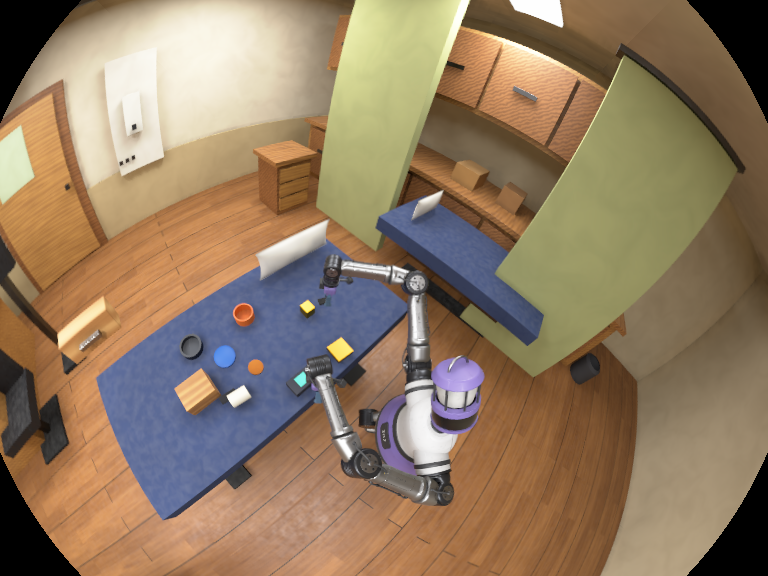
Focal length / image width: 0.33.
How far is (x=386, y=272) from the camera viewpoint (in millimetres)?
931

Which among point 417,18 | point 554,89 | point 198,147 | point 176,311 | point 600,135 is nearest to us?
point 600,135

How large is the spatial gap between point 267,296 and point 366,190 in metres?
1.658

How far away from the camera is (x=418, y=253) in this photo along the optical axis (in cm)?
210.4

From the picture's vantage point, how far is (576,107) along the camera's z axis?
1313 millimetres

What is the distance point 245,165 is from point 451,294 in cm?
371.9

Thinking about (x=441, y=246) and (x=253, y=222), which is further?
(x=253, y=222)

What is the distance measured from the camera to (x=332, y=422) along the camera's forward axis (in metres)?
0.623

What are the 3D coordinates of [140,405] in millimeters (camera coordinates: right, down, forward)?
(-1212, 585, 730)

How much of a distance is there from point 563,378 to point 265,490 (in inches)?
129.90

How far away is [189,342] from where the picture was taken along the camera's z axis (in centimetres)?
102.9

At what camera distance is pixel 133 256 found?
6.441 feet

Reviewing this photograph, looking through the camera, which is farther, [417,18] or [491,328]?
[491,328]

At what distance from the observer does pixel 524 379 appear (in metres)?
2.313

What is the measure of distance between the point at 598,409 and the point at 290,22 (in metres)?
6.895

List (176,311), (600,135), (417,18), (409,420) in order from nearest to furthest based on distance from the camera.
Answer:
(409,420) < (600,135) < (417,18) < (176,311)

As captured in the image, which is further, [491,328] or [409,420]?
[491,328]

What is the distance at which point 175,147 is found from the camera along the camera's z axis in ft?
7.099

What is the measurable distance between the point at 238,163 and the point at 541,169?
449.6 cm

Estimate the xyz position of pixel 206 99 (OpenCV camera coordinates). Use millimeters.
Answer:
(-2365, -2512, 2080)

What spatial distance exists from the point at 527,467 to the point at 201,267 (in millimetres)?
3841

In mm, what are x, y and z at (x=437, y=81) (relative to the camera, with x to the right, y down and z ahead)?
(433, -1673, 1527)

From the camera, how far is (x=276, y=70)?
252.0cm
